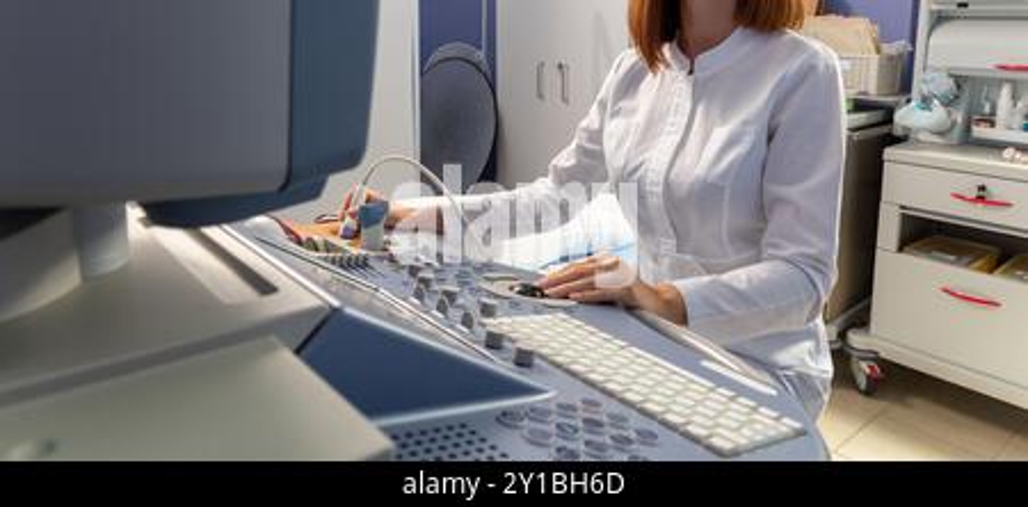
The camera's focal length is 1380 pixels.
<question>Give me the range from the camera to the ventilation grille.</question>
<answer>Around 109.0 cm.</answer>
